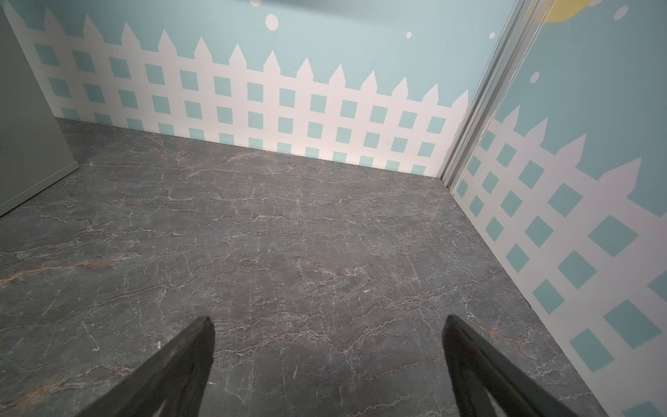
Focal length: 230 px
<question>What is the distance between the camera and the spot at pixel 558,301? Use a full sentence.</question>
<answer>As far as I can tell, the spot at pixel 558,301 is 28.6 centimeters from the camera.</answer>
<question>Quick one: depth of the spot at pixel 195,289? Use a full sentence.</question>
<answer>Seen from the camera, the spot at pixel 195,289 lies at a depth of 21.8 centimeters.</answer>
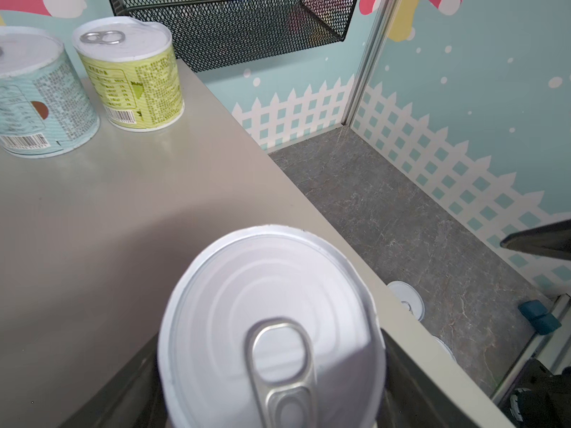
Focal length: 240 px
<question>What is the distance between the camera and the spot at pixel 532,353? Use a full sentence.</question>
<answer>As far as I can tell, the spot at pixel 532,353 is 51.0 centimeters from the camera.</answer>
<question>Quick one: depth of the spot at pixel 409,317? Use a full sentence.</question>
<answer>Seen from the camera, the spot at pixel 409,317 lies at a depth of 15.6 centimeters.</answer>
